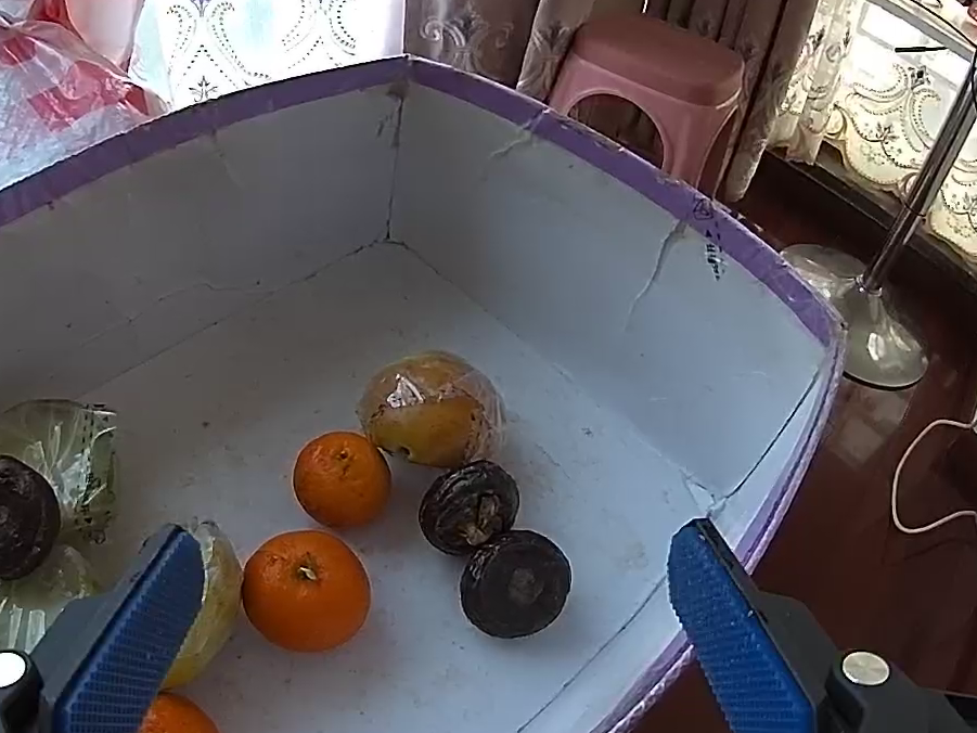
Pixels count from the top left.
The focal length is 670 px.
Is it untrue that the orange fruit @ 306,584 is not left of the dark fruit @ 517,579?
yes
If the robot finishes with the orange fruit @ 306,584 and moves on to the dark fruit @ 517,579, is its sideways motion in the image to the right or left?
right
